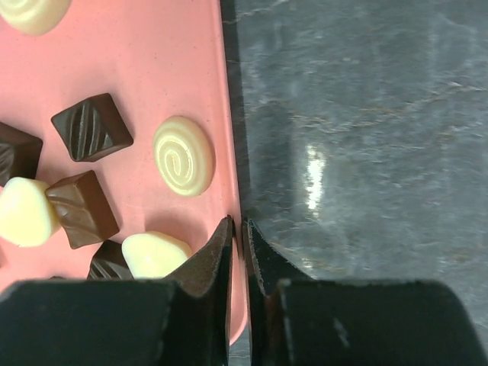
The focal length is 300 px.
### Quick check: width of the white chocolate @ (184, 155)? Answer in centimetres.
2.7

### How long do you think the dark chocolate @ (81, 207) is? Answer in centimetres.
3.6

